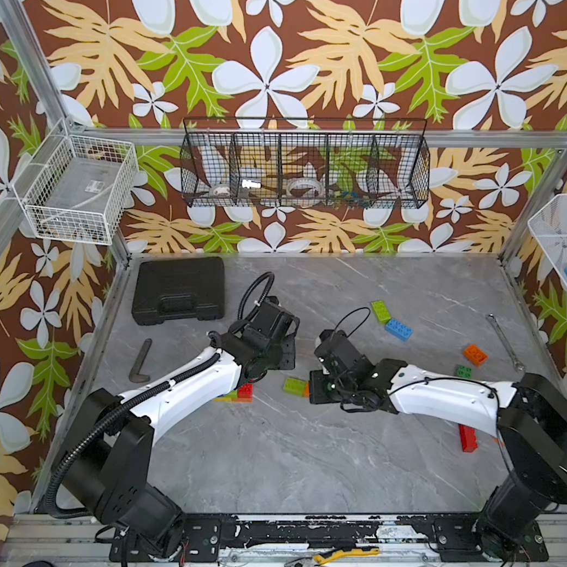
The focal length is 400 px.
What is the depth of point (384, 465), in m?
0.85
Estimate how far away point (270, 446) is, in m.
0.87
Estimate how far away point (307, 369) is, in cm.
99.0
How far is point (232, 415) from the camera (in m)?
0.92
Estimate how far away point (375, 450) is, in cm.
86.8
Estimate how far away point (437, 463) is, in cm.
84.9
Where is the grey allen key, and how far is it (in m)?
(135, 374), 0.972 m
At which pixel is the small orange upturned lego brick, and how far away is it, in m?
(472, 352), 1.000 m
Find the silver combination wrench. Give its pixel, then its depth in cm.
(490, 315), 108.6 cm
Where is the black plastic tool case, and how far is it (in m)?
(160, 293), 1.059 m
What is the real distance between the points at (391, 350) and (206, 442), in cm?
49.9
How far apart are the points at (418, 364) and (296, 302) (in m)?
0.36
